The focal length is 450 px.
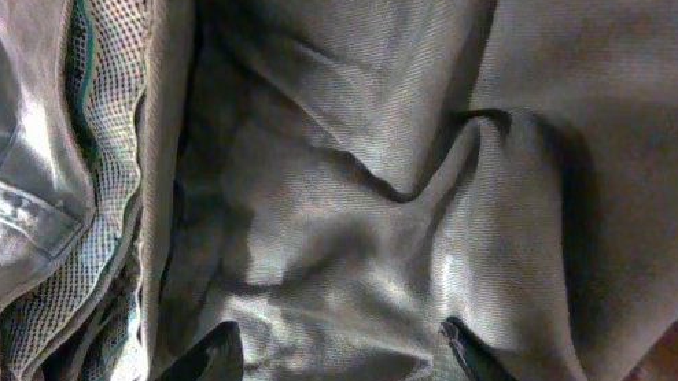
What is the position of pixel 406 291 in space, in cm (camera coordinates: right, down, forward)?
(1.6, 2.3, 10.2)

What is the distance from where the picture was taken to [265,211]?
0.381 feet

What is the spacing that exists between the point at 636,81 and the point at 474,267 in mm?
44

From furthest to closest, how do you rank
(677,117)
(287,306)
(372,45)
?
(287,306)
(372,45)
(677,117)

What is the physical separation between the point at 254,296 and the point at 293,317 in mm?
12

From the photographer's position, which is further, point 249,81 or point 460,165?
point 249,81

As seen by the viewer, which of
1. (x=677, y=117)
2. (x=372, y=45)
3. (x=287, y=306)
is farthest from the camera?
(x=287, y=306)

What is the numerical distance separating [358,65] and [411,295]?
0.05m

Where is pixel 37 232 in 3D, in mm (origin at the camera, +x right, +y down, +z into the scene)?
(-77, 11, 113)

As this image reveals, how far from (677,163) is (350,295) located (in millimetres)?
72

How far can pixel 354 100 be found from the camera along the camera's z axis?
0.10 metres

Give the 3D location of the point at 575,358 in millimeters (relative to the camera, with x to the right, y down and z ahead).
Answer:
(46, 33, 86)

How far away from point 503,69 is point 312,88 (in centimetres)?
4.3

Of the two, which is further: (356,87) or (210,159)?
(210,159)

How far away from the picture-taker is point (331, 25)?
10.1cm

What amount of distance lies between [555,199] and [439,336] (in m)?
0.04

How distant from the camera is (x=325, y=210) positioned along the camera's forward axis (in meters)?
0.11

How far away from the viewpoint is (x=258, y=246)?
0.12 m

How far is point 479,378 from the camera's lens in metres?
0.07

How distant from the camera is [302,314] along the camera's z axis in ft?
0.38

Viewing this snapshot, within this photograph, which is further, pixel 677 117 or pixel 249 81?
pixel 249 81

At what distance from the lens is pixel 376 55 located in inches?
3.81

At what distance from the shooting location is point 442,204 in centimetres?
9.5
